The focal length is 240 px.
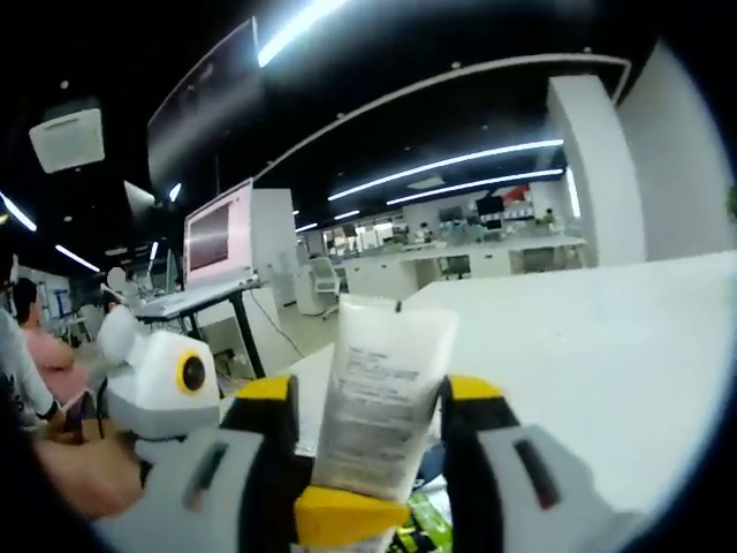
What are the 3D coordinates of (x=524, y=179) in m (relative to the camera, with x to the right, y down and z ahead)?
(3.346, -1.998, 4.065)

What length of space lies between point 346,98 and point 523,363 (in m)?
2.96

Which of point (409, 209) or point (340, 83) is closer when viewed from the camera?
point (340, 83)

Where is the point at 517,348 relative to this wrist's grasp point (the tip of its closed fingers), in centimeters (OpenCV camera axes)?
(24.3, 7.2, 21.0)

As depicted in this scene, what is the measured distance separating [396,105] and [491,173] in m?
2.86

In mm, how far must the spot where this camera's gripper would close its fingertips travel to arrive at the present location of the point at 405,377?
33

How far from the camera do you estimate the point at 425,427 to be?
91mm

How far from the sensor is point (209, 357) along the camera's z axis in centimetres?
12.5

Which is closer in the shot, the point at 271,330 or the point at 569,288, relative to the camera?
the point at 569,288

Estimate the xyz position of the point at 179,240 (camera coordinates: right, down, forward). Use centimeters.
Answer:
(-104.2, -18.3, 104.0)

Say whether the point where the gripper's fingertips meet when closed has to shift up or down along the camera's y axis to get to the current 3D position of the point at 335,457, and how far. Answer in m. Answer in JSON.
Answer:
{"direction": "down", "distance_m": 0.031}

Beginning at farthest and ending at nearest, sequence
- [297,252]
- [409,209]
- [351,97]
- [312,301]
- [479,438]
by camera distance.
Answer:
[409,209]
[297,252]
[312,301]
[351,97]
[479,438]

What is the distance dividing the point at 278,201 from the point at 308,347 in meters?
3.13

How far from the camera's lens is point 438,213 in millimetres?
4806

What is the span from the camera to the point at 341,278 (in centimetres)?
333.9

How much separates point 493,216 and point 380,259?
2771 mm

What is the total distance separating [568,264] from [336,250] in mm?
4169

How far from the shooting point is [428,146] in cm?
361.4

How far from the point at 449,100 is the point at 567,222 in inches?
113.64

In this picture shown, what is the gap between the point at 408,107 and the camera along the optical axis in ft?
8.38

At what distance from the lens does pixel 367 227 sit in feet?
16.13

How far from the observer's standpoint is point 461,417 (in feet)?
0.23

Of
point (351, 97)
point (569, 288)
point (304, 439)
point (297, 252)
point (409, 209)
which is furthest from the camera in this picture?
point (409, 209)

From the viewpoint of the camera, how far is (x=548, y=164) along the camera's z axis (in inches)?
142.12

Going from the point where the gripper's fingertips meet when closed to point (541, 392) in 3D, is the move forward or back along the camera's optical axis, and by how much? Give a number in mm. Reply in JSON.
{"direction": "forward", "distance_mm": 86}

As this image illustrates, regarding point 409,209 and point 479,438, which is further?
point 409,209

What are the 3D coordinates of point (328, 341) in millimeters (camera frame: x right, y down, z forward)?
(-410, 737, 2519)
